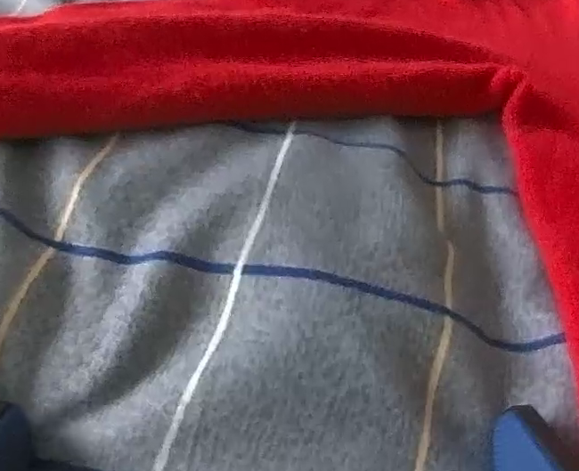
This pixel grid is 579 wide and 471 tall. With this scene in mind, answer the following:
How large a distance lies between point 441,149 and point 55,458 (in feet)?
0.43

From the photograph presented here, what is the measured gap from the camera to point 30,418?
0.09m

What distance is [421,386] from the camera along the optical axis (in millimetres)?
98

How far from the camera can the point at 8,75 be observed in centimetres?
13.8

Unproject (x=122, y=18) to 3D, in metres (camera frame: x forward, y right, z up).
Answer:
(0.154, -0.050, 0.067)

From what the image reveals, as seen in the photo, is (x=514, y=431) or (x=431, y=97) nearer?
(x=514, y=431)

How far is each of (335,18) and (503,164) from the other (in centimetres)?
7.4

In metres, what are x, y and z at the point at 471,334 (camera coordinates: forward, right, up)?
(0.108, 0.038, -0.020)

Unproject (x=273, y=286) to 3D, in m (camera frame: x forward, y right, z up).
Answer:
(0.111, -0.003, -0.010)

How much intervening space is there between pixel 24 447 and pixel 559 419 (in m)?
0.10

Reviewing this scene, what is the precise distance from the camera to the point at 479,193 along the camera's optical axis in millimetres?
146

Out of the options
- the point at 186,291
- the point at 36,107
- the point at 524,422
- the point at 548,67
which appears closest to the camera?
the point at 524,422

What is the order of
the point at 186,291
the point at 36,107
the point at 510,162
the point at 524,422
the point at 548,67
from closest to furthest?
the point at 524,422 → the point at 186,291 → the point at 36,107 → the point at 510,162 → the point at 548,67

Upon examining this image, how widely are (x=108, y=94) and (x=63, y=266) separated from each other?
56 millimetres

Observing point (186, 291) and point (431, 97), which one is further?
point (431, 97)

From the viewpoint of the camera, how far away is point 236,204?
0.13 metres

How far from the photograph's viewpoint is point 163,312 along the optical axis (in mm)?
104

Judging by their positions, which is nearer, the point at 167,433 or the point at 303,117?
the point at 167,433

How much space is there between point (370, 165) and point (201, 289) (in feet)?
0.20

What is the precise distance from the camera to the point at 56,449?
0.08 meters

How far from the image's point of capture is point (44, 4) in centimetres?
20.6

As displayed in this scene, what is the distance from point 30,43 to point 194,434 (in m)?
0.12

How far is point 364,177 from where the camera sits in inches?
5.55
